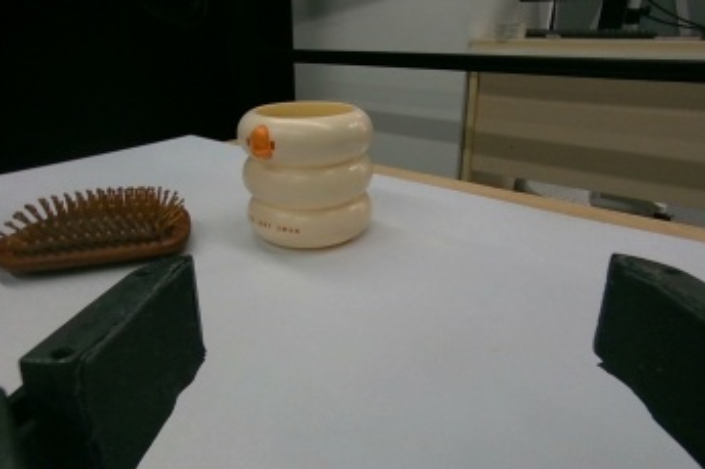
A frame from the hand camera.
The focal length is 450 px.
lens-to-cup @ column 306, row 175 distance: 0.321 m
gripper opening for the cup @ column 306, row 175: 0.099 m
